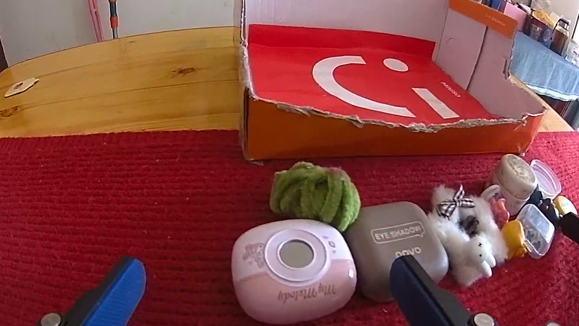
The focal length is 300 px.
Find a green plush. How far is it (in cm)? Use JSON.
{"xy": [304, 192], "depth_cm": 13.2}
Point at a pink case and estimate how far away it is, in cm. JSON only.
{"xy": [275, 292], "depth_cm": 10.3}
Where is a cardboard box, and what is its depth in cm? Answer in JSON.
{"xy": [356, 63], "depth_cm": 31.5}
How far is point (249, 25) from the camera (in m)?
0.309
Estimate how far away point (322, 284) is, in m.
0.105
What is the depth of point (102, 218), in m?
0.149
